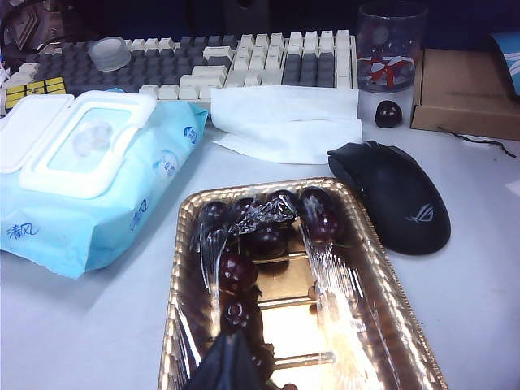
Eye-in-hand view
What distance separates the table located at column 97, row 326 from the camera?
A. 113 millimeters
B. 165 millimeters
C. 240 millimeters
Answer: C
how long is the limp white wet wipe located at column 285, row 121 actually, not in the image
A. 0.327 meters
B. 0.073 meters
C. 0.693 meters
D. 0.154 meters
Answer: D
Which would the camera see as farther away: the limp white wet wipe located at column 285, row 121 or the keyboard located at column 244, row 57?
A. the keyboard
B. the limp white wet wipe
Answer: A
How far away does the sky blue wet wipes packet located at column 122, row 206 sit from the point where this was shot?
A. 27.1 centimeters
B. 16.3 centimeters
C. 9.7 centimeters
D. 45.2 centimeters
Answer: A
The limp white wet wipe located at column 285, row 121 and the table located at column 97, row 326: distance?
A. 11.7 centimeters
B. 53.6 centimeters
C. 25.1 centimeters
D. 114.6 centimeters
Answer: C
